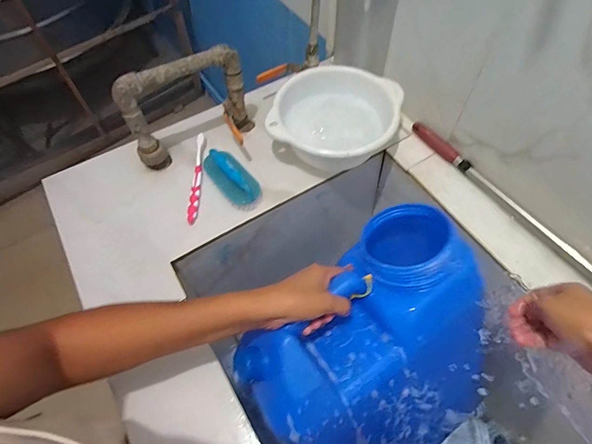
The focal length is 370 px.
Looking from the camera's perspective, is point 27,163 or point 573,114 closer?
point 573,114

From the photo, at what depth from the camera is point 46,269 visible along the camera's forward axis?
5.251 ft

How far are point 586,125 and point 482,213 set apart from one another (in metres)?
0.181

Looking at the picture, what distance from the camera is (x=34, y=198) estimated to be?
1615mm

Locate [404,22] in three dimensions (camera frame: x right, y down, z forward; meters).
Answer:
(0.176, -0.324, 0.600)

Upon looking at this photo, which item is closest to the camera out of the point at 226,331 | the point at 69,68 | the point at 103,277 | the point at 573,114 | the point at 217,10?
the point at 226,331

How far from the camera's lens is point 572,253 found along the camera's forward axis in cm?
49.5

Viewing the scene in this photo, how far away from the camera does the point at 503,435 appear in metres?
0.719

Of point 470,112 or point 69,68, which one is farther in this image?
point 69,68

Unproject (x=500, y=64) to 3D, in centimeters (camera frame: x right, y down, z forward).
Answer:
(27.5, -21.2, 49.8)

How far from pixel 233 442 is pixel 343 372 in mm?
153

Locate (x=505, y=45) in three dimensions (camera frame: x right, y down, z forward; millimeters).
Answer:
(274, -231, 482)

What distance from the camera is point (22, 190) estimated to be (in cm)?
161.8

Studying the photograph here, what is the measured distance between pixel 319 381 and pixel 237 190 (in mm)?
317

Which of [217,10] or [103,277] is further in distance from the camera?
[217,10]

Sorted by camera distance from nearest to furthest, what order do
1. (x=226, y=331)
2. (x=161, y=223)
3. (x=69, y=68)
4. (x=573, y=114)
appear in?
(x=226, y=331) < (x=573, y=114) < (x=161, y=223) < (x=69, y=68)

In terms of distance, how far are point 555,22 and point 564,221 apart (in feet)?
0.797

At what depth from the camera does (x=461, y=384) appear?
1.659ft

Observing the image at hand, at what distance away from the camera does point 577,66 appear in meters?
0.413

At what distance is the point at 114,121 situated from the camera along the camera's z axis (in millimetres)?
1866

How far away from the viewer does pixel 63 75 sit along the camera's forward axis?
1.499m

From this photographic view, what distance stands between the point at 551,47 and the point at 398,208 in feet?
0.833

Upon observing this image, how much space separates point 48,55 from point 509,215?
164.4cm
